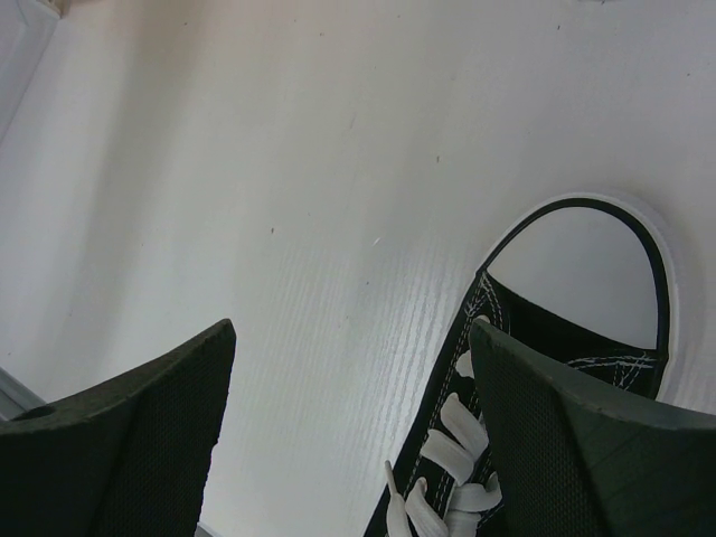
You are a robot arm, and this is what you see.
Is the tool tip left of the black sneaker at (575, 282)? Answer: yes
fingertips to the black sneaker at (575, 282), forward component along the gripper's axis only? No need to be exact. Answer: approx. 2 centimetres
